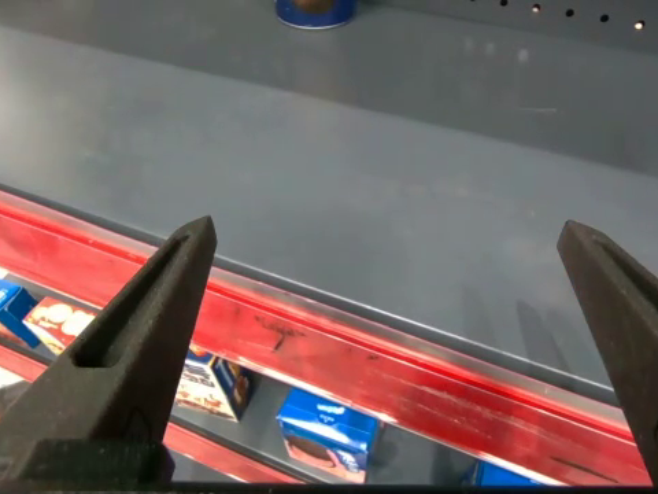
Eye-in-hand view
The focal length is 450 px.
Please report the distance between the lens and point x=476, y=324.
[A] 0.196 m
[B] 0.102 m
A
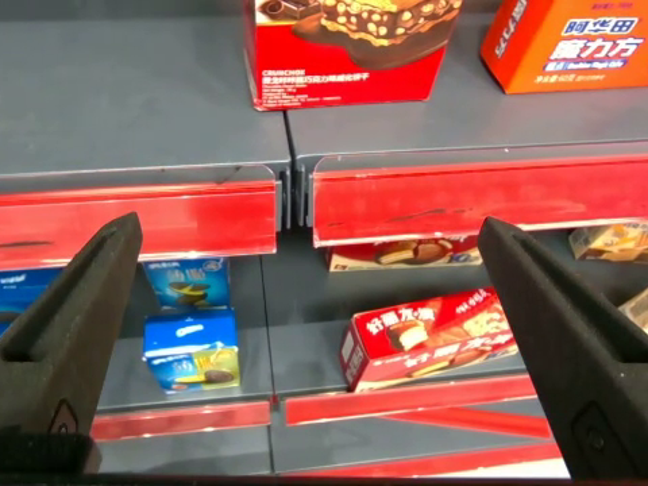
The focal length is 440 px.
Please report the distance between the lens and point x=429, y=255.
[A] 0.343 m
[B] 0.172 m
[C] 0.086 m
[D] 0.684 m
D
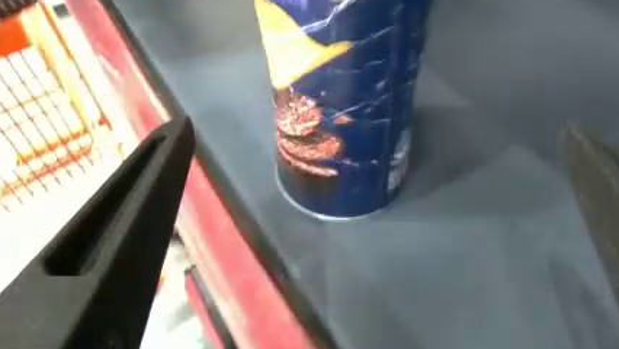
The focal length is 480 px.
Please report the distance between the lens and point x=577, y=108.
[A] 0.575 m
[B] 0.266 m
B
